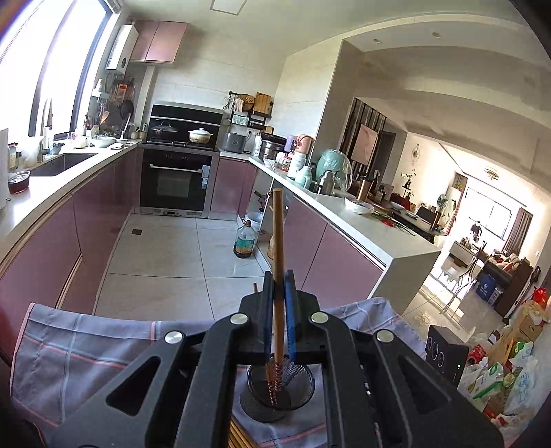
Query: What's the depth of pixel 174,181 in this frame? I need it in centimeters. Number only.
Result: 205.2
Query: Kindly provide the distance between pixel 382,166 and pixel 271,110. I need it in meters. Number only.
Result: 2.665
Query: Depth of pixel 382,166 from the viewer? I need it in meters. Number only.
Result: 3.939
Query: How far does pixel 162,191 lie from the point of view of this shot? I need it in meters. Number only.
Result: 2.048
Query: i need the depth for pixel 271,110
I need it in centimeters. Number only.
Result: 256.9
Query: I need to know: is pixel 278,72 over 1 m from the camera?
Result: Yes
